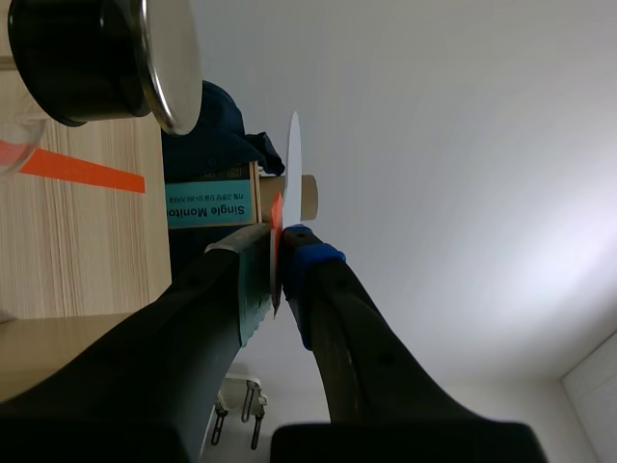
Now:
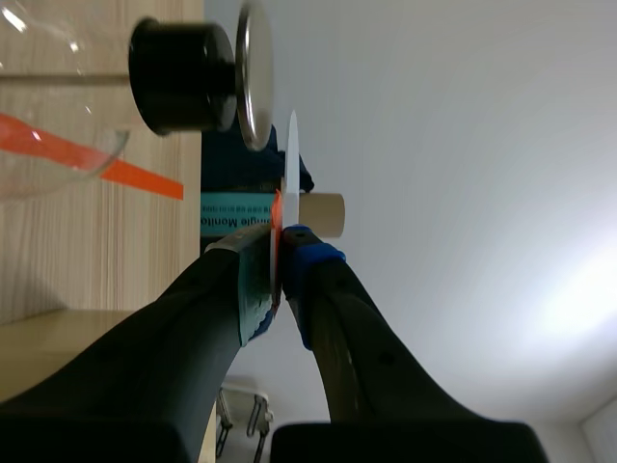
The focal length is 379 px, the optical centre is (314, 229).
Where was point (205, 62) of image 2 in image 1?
[103, 33]
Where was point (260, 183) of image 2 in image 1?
[228, 169]
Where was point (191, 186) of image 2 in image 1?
[153, 178]
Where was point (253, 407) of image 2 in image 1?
[246, 393]
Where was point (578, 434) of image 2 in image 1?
[560, 389]
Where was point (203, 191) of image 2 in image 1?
[168, 182]
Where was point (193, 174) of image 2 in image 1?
[154, 165]
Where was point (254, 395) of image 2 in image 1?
[247, 381]
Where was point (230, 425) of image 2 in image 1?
[225, 412]
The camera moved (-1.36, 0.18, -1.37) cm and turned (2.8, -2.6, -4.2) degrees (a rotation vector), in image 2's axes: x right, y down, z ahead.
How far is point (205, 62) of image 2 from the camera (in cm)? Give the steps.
In image 1: (103, 33)
Lens distortion: small
With the camera's turn undone = (103, 33) rotated by (-2.8, 2.6, 4.2) degrees = (143, 47)
Shift in x = 143 - 205 = -62 px
Pixels from centre = 143 - 314 = -171 px
Depth = (focal length * move right - pixels from centre * move ahead) / shift = (379 * (-1.36) - (-171) * (-1.37)) / (-62) = (-515.44 - 234.27) / (-62) = -749.71 / (-62) = 12.1 cm
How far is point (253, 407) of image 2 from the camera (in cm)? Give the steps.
In image 1: (246, 393)
Lens distortion: small
With the camera's turn undone = (246, 393) rotated by (-2.8, 2.6, 4.2) degrees = (250, 409)
Shift in x = 250 - 253 = -3 px, too small to triangulate
Depth ~ 215.2 cm
